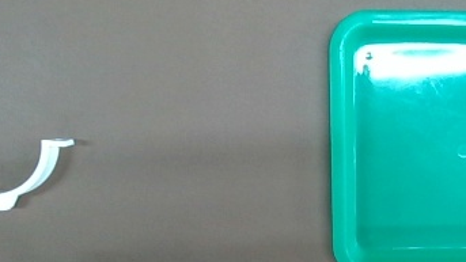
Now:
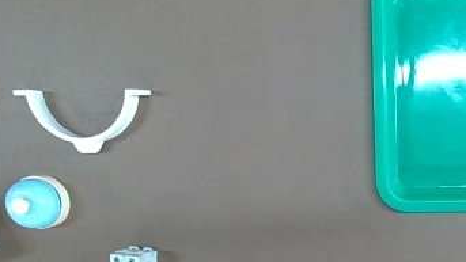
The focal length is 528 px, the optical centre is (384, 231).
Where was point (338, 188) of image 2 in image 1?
[291, 249]
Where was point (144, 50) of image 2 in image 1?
[64, 93]
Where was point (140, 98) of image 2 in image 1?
[61, 149]
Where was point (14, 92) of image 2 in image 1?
out of view
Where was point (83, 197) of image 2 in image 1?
out of view
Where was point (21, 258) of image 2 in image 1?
out of view
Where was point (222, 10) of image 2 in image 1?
[156, 51]
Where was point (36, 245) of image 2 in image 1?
out of view
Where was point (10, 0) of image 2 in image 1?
out of view
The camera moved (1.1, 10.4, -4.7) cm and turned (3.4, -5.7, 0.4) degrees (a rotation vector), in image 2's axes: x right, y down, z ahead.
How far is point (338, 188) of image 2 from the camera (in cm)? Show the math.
Match in image 1: (291, 249)
Lens distortion: small
Corrected for the turn = (291, 249) rotated by (-3.4, 5.7, -0.4) degrees = (344, 281)
Shift in y = 281 − 188 = 93 px
Pixels from centre = 281 − 231 = 50 px
Depth = (focal length × move down − pixels from centre × move ahead) / shift = (528 × 10.4 − 50 × (-4.7)) / 93 = (5491.2 − (-235)) / 93 = 5726.2 / 93 = 61.6 cm
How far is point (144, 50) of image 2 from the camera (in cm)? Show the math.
Match in image 1: (64, 93)
Lens distortion: small
Corrected for the turn = (64, 93) rotated by (-3.4, 5.7, -0.4) degrees = (135, 134)
Shift in y = 134 − 50 = 84 px
Pixels from centre = 134 − 231 = -97 px
Depth = (focal length × move down − pixels from centre × move ahead) / shift = (528 × 10.4 − (-97) × (-4.7)) / 84 = (5491.2 − 455.9) / 84 = 5035.3 / 84 = 59.9 cm
